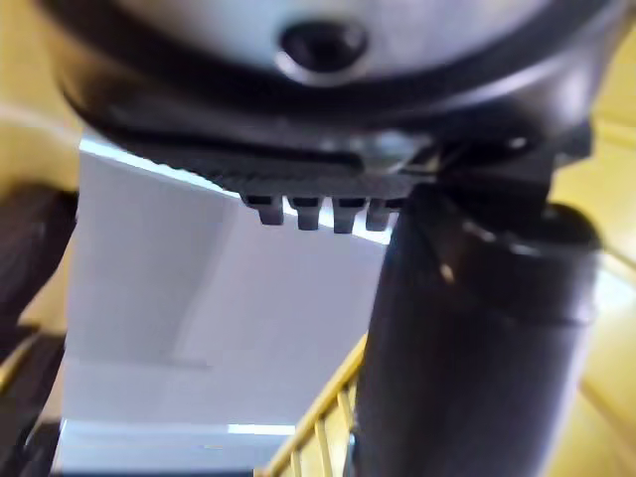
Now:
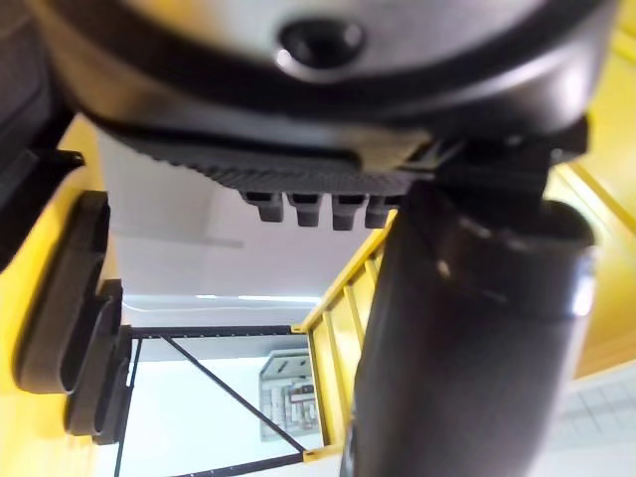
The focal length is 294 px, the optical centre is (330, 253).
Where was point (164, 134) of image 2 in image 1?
on the gripper
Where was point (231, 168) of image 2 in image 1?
on the gripper
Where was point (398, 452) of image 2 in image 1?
on the gripper
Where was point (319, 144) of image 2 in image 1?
on the gripper
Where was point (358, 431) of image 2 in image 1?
on the gripper
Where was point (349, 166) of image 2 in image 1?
on the gripper
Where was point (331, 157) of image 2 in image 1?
on the gripper
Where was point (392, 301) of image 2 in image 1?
on the gripper
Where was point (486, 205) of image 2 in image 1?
on the gripper
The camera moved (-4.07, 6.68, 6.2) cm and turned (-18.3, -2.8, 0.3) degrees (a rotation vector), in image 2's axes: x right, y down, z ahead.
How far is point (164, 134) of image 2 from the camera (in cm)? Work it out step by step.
Same point in image 1: it moves with the camera, so can't triangulate
Depth ≈ 5.5 cm
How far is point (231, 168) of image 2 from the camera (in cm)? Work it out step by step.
Same point in image 1: it moves with the camera, so can't triangulate
Depth ≈ 6.9 cm
